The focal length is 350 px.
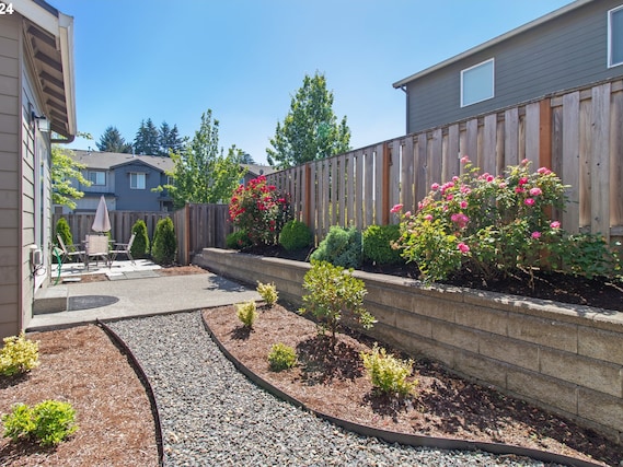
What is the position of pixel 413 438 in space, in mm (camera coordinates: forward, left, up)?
(1965, -575, -1155)

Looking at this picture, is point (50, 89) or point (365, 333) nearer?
point (365, 333)

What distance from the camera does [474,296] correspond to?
2604 millimetres

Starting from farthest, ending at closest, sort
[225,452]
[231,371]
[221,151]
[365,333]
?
[221,151] → [365,333] → [231,371] → [225,452]

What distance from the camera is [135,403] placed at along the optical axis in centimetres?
248

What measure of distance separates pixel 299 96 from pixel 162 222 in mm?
9965

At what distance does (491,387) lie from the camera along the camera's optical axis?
246 cm

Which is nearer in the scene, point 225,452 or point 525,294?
point 225,452

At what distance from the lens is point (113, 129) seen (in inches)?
2302

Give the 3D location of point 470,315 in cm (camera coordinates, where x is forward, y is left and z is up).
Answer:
(263, -120, -62)

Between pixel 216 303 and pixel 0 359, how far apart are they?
2328 mm

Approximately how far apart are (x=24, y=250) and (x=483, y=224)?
4480 millimetres

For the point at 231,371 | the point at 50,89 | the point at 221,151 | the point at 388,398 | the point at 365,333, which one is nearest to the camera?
the point at 388,398

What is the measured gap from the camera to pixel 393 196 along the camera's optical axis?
4.62m

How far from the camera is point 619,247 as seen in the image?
266 centimetres

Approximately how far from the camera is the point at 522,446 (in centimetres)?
186

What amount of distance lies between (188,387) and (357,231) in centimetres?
309

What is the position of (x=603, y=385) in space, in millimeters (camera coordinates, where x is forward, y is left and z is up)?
(1917, -1618, -841)

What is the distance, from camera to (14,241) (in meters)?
3.37

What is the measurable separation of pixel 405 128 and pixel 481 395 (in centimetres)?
1030

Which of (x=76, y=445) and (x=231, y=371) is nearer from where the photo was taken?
(x=76, y=445)

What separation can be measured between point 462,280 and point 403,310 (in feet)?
2.01

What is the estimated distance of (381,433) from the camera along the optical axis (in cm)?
202
